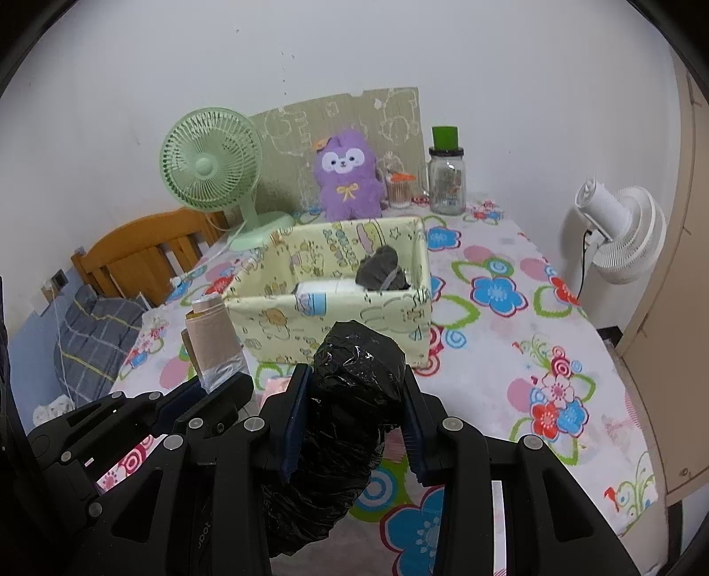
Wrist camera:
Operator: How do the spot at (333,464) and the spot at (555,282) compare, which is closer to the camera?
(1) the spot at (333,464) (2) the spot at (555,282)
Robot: 1
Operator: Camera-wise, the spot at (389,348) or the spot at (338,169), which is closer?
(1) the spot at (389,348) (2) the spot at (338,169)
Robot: 1
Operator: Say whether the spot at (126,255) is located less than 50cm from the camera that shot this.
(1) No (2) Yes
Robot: 1
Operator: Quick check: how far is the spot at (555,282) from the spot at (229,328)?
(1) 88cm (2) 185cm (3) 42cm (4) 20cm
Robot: 3
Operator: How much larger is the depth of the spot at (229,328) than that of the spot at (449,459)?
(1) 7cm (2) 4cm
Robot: 1
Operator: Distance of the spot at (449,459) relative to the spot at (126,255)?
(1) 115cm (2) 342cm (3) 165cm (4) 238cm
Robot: 1
